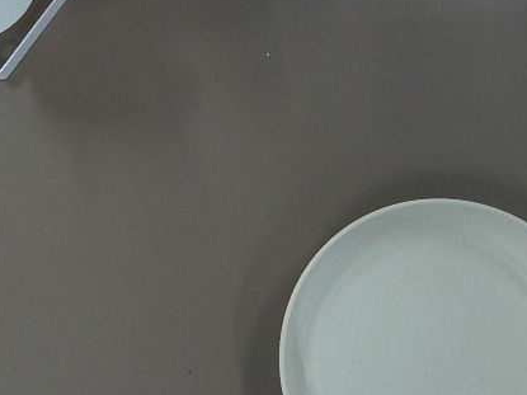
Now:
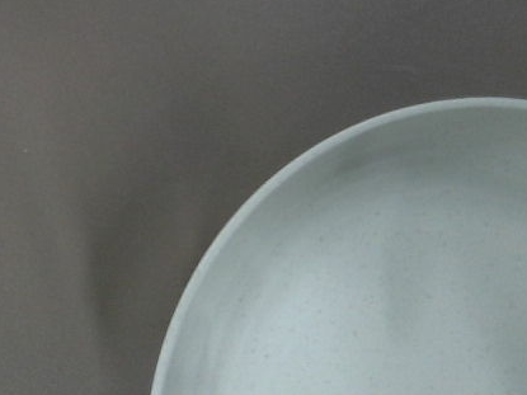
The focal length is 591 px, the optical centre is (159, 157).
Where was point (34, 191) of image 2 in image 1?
[238, 210]
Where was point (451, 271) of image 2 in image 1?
[441, 284]
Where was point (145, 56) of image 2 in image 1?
[300, 153]
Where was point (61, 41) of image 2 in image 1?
[260, 140]
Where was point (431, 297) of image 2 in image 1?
[428, 295]
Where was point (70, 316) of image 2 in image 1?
[247, 272]
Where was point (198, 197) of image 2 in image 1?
[317, 226]
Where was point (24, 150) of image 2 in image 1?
[236, 190]
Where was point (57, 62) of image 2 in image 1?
[257, 150]
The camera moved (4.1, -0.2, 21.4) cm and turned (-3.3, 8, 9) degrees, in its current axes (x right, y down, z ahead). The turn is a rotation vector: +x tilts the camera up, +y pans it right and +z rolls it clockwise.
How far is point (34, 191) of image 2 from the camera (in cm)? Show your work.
Match in image 1: (238, 210)
Lens distortion: small
Corrected for the turn = (238, 210) rotated by (3.3, -8, -9) degrees = (160, 169)
Shift in x = 160 - 34 = 126 px
Pixels from centre = 160 - 159 = 1 px
Depth = (focal length * move right - pixels from centre * move ahead) / shift = (591 * 4.1 - 1 * 21.4) / 126 = (2423.1 - 21.4) / 126 = 2401.7 / 126 = 19.1 cm
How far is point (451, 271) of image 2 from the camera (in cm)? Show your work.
Match in image 1: (441, 284)
Lens distortion: small
Corrected for the turn = (441, 284) rotated by (3.3, -8, -9) degrees = (356, 207)
Shift in x = 356 - 451 = -95 px
Pixels from centre = 356 - 159 = 197 px
Depth = (focal length * move right - pixels from centre * move ahead) / shift = (591 * 4.1 - 197 * 21.4) / (-95) = (2423.1 - 4215.8) / (-95) = -1792.7 / (-95) = 18.9 cm
